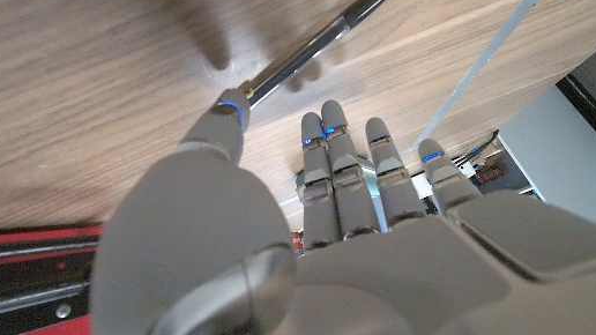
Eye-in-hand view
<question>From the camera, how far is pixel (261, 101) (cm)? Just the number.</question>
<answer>15.6</answer>
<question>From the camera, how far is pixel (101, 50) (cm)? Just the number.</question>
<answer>10.3</answer>
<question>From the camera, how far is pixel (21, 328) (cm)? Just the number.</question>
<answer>15.9</answer>
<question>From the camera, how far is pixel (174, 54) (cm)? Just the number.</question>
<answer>11.7</answer>
